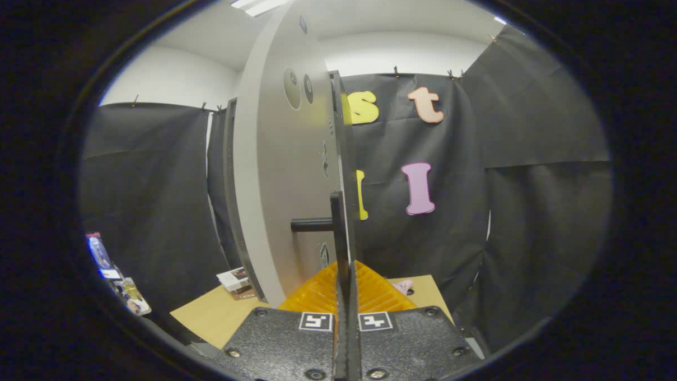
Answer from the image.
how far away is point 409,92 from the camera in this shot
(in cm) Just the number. 85.8
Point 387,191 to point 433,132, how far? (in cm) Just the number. 45.7
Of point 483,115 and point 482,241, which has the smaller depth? point 483,115
